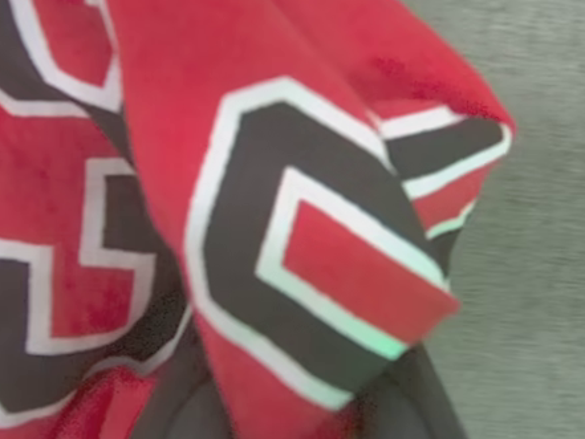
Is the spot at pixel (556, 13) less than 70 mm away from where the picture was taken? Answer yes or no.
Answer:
No.
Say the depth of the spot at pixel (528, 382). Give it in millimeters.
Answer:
160 mm.
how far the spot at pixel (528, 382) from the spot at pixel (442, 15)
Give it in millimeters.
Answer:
89 mm.
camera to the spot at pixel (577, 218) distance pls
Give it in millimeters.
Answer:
158 mm.
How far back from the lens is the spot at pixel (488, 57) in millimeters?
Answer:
153 mm.
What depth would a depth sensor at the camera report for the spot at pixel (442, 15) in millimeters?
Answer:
151 mm.
